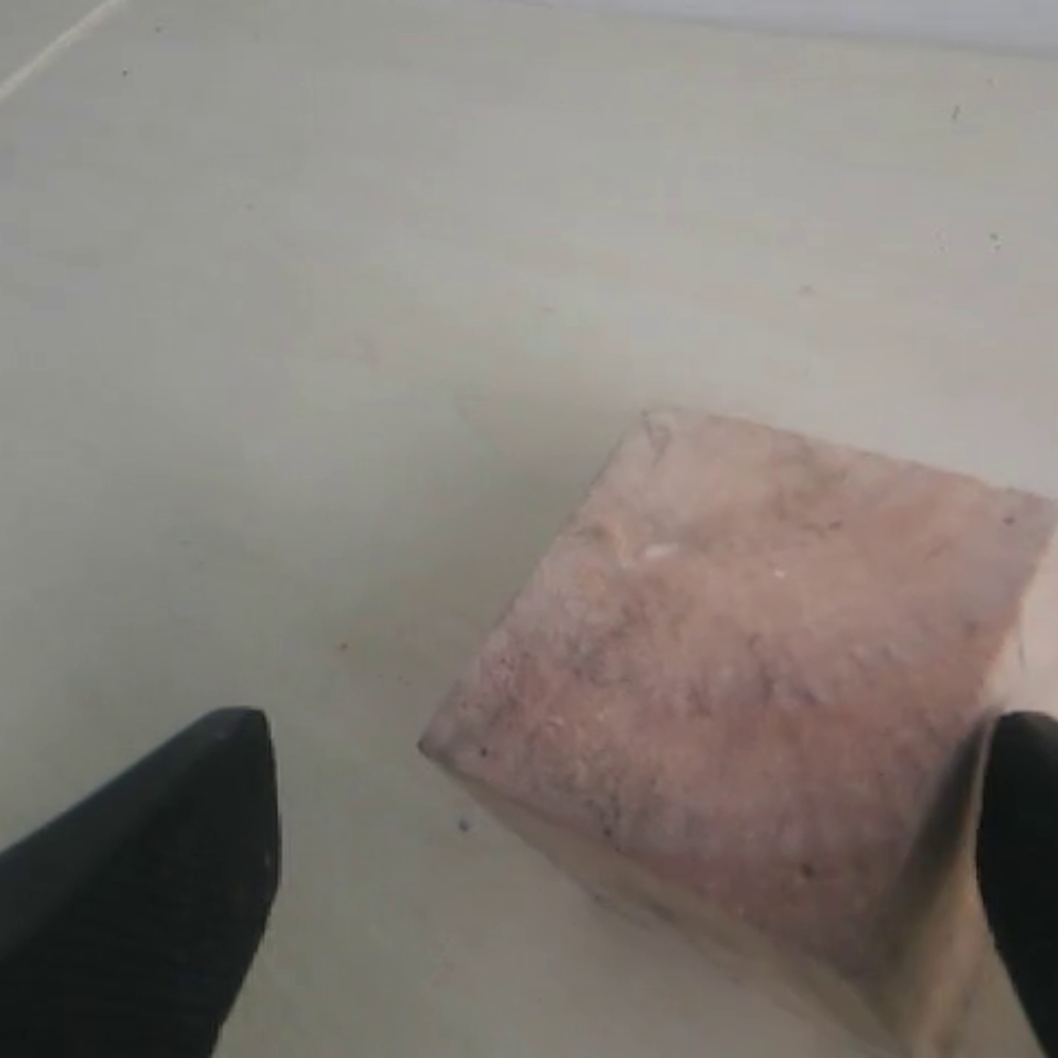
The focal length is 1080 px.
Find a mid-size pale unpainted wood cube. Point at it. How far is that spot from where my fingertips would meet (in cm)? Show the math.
Where the fingertips would meet: at (621, 774), depth ≈ 12.0 cm
Mid-size pale unpainted wood cube: at (730, 699), depth ≈ 12.1 cm
Forward = object depth − fingertip depth = 12.1 − 12.0 = 0.1 cm
Right of the fingertips ≈ 1.2 cm
Down from the fingertips ≈ -0.8 cm
Total distance = √(forward² + right² + down²) = √(0.1² + 1.2² + (-0.8)²) = 1.4 cm
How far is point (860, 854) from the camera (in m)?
0.107
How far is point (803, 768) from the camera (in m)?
0.114
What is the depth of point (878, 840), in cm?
10.7
